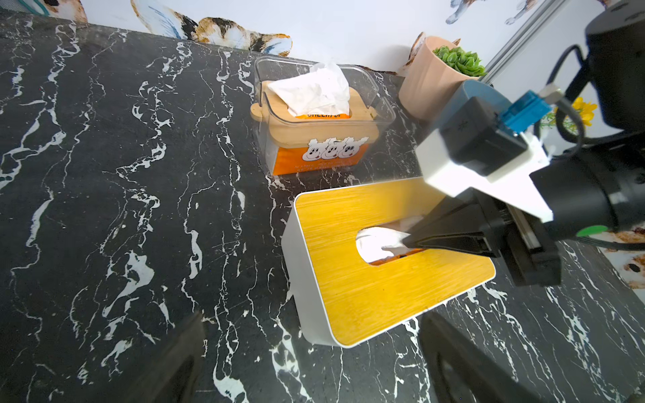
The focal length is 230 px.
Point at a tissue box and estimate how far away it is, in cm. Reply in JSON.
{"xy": [301, 143], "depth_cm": 28.0}
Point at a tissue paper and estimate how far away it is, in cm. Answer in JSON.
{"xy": [314, 93], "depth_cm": 27.8}
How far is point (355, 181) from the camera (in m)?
0.38
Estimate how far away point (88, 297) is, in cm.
20.5
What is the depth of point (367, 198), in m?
0.24
